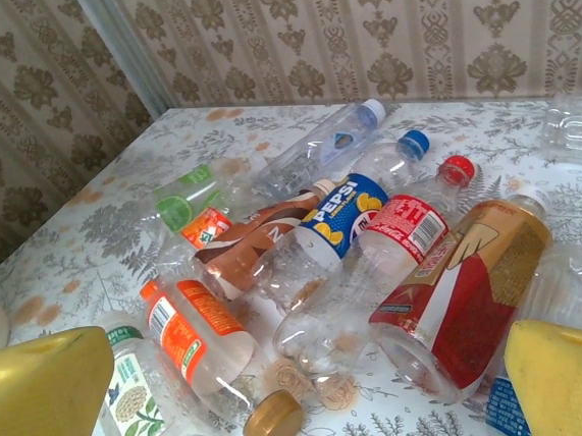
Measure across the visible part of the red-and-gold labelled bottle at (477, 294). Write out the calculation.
Physical size: about 14.5 cm
Endpoints: (403, 372), (544, 225)
Size in the image = sqrt((544 - 403)^2 + (372 - 225)^2) = 204 px
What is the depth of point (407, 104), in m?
0.55
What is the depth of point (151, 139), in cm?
72.2
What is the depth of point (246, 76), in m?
0.70
